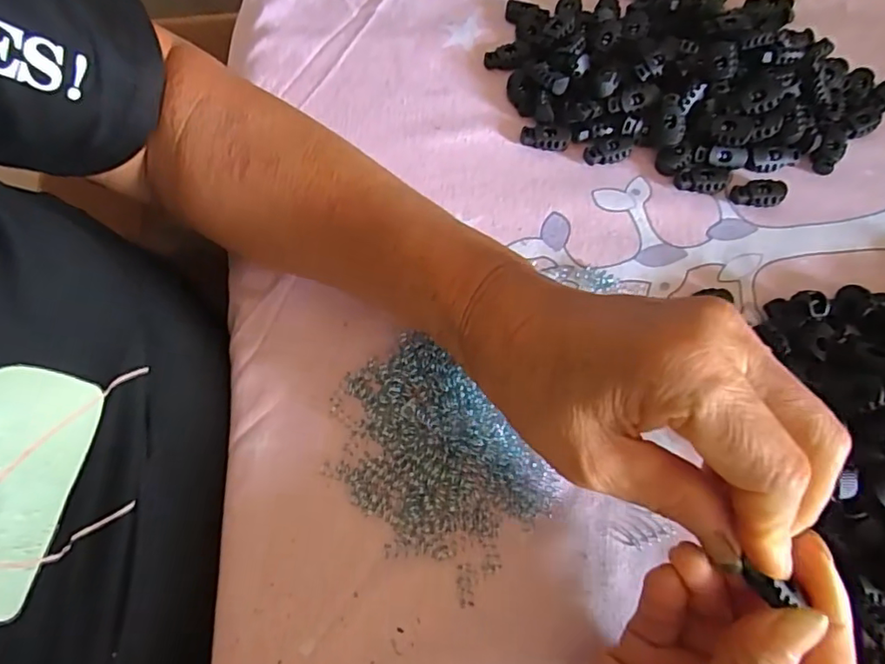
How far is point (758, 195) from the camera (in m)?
0.309
